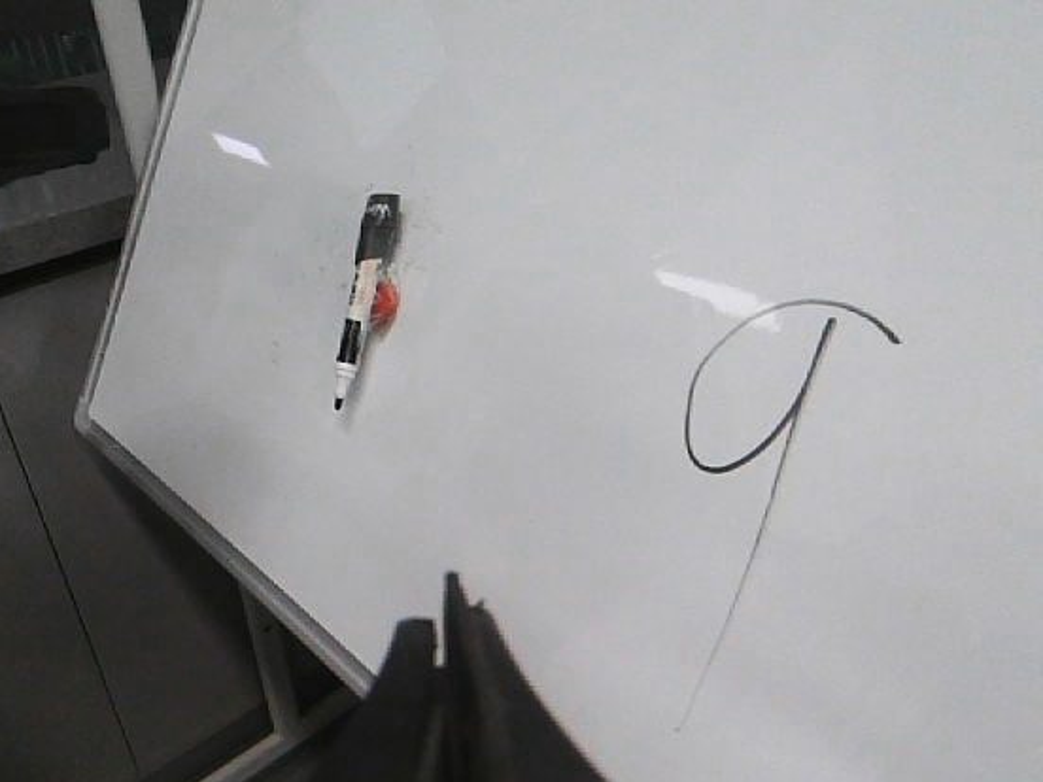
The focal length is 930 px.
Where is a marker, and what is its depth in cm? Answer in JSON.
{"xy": [382, 216], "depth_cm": 58.8}
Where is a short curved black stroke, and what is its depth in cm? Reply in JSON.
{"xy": [798, 303], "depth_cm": 41.6}
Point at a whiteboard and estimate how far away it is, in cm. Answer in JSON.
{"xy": [624, 178], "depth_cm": 48.6}
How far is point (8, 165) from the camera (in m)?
0.392
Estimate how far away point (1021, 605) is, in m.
0.344
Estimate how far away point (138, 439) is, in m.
0.839
